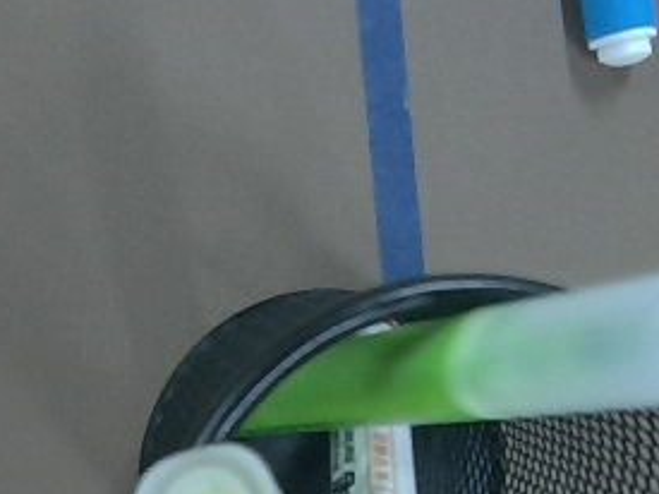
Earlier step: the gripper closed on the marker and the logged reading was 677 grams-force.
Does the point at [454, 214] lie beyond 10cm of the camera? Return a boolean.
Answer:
true
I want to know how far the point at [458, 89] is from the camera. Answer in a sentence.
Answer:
The estimated depth of the point at [458, 89] from the camera is 25.2cm.
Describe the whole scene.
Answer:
A black mesh holder sits on a plain greyish-brown surface, with a blurry green and white marker-like object across its opening and a printed white item inside. A strip of blue tape runs along the surface from the top of the photo to the holder. A blue object with a white end is partly visible in the top right corner.
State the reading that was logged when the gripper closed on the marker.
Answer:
677 grams-force
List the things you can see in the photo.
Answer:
There is a black mesh holder, a green and white marker-like object, a white item with printed text, a strip of blue tape, a blue object with a white end, and a pale rounded tip at the bottom edge.
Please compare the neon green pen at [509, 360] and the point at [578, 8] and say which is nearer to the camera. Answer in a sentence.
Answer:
Measured from the camera, the closer of the neon green pen at [509, 360] and the point at [578, 8] is the neon green pen at [509, 360].
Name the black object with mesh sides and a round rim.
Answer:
It looks like a mesh pen holder.
